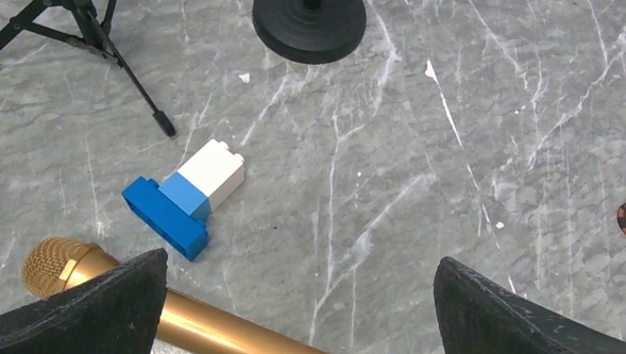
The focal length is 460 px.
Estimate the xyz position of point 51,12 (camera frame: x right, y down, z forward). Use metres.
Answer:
(-0.239, -0.150, 0.430)

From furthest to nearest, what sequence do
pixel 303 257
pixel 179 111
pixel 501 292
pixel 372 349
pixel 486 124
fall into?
pixel 486 124 > pixel 179 111 > pixel 303 257 > pixel 372 349 > pixel 501 292

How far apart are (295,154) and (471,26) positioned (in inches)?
9.48

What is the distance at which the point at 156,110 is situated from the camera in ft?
1.241

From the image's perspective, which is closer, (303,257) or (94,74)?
(303,257)

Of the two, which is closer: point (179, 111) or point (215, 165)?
point (215, 165)

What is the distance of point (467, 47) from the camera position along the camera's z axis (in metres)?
0.469

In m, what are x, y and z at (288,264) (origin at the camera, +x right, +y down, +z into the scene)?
(-0.019, 0.068, 0.353)

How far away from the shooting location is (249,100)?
16.25 inches

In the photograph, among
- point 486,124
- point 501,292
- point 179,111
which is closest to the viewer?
point 501,292

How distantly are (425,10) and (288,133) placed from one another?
0.209 m

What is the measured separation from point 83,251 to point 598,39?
0.535 meters

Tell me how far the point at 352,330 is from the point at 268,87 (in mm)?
223

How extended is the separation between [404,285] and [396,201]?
0.234 ft

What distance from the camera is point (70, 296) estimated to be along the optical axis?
10.2 cm

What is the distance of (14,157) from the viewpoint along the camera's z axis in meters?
0.365

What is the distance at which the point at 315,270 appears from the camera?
1.160ft

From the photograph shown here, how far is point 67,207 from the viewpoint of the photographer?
1.157 ft

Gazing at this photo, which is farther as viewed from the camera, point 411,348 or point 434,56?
point 434,56

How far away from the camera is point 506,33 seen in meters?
0.484

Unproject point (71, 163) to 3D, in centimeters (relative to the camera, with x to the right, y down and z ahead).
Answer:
(-19.3, -1.1, 36.9)

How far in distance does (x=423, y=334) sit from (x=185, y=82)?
0.292 meters

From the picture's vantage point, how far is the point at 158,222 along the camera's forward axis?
323 mm
